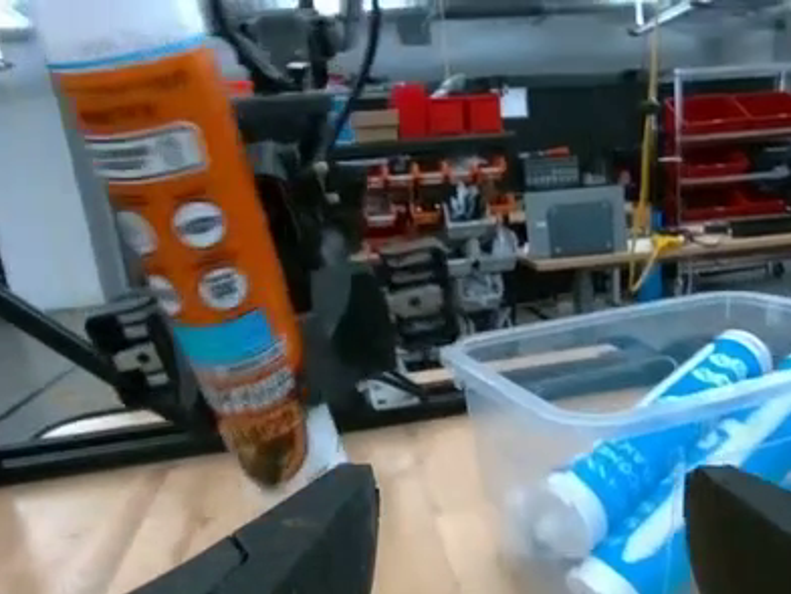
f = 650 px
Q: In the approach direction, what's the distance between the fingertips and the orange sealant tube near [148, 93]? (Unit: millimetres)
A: 130 millimetres.
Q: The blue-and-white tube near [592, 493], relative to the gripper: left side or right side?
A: Right.
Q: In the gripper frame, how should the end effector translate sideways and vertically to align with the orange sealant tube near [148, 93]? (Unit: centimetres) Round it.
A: 11 centimetres to the left / 6 centimetres up.
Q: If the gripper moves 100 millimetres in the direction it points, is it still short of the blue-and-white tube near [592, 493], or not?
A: Yes.
